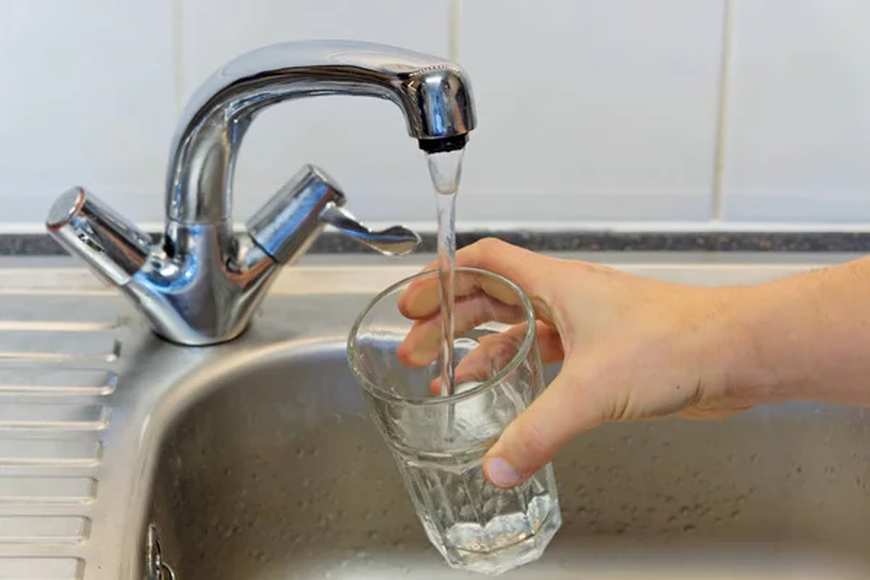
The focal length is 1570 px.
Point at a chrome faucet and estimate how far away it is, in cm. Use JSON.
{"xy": [290, 221], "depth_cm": 81.6}
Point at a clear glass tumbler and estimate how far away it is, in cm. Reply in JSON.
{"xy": [461, 413], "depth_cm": 67.3}
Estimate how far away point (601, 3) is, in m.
0.871
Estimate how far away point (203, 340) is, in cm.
84.0
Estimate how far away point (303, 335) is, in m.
0.856
